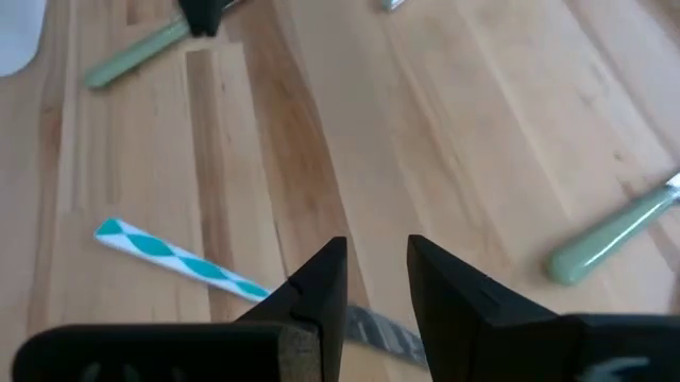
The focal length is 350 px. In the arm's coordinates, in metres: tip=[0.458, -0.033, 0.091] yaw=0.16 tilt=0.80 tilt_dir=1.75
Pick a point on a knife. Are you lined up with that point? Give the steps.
Knife: pixel (372, 330)
Where the gripper would land if lowered straight down: (368, 295)
Error right in the image: about 0.002 m
Error up in the image: about -0.019 m
Image right, in the arm's axes = (cos(yaw), sin(yaw)) = (cos(0.16), sin(0.16)) = (0.987, 0.159)
Image up, in the arm's axes = (-sin(yaw), cos(yaw)) = (-0.159, 0.987)
Move = error right * image right + error up * image up = 0.002 * (0.987, 0.159) + (-0.019) * (-0.159, 0.987) = (0.005, -0.018) m
New position = tip + move = (0.458, -0.033) + (0.005, -0.018) = (0.463, -0.051) m
Distance to move = sqrt(0.005^2 + (-0.018)^2) = 0.019 m
Lined up (within 0.02 m)? 0.019 < 0.02, so yes
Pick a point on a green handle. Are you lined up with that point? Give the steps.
Green handle: pixel (577, 258)
Where the gripper would land if lowered straight down: (368, 295)
Error right in the image: about 0.120 m
Error up in the image: about 0.019 m
Image right, in the arm's axes = (cos(yaw), sin(yaw)) = (cos(0.16), sin(0.16)) = (0.987, 0.159)
Image up, in the arm's axes = (-sin(yaw), cos(yaw)) = (-0.159, 0.987)
Move = error right * image right + error up * image up = 0.120 * (0.987, 0.159) + 0.019 * (-0.159, 0.987) = (0.115, 0.038) m
New position = tip + move = (0.458, -0.033) + (0.115, 0.038) = (0.573, 0.005) m
Distance to move = sqrt(0.115^2 + 0.038^2) = 0.121 m
Lined up (within 0.02 m)? 0.121 >= 0.02, so no
